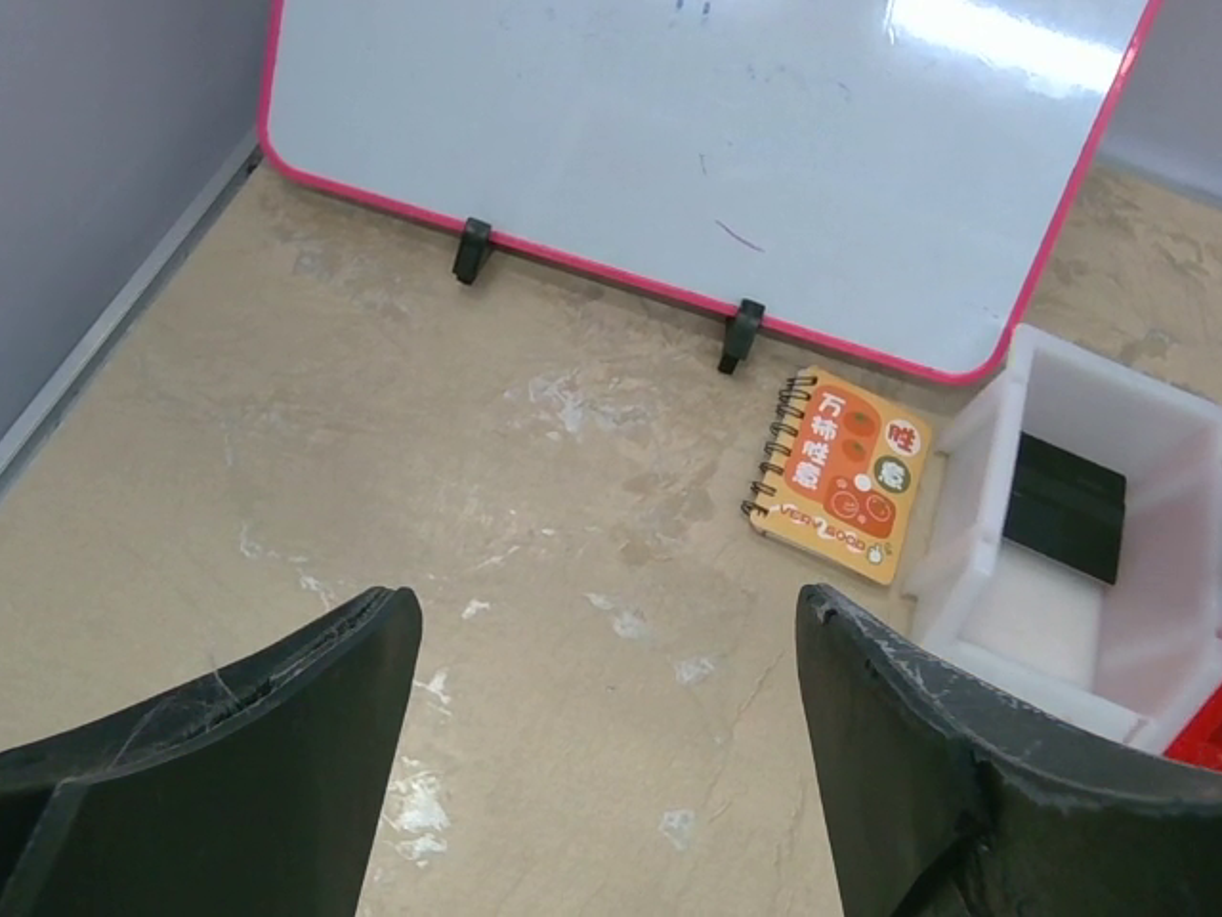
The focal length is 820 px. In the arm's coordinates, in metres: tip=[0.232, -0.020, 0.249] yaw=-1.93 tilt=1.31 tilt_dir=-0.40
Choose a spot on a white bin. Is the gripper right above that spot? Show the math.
White bin: pixel (1108, 654)
Spot straight below the gripper: (542, 769)
Gap right in the picture ≈ 0.279 m
Gap up in the picture ≈ 0.057 m
Picture right, in the arm's axes = (cos(yaw), sin(yaw)) = (cos(-1.93), sin(-1.93)) = (-0.352, -0.936)
Picture up, in the arm's axes = (-sin(yaw), cos(yaw)) = (0.936, -0.352)
Move = gap right · picture right + gap up · picture up = 0.279 · (-0.352, -0.936) + 0.057 · (0.936, -0.352) = (-0.045, -0.281) m
Target = tip + move = (0.232, -0.020) + (-0.045, -0.281) = (0.187, -0.301) m
Distance to move = √((-0.045)² + (-0.281)²) = 0.285 m
Lined up (within 0.02 m)? 0.285 ≥ 0.02, so no
